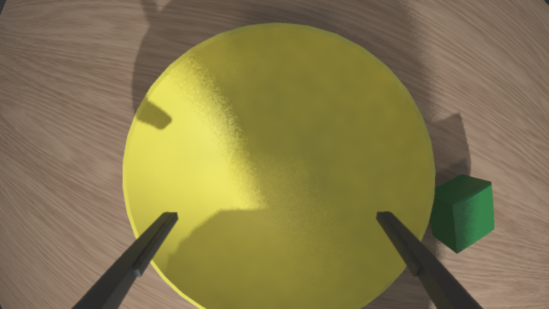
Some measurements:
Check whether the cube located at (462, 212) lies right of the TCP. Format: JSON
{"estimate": true}
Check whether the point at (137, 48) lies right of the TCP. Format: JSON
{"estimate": false}
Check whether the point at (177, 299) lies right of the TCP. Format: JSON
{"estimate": false}
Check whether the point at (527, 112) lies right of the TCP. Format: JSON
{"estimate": true}
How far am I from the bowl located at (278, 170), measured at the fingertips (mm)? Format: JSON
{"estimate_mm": 64}
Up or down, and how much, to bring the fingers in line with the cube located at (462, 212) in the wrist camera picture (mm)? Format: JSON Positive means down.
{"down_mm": 15}
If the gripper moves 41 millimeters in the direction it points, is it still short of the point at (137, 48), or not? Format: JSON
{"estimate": true}
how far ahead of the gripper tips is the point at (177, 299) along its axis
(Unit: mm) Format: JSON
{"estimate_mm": 48}
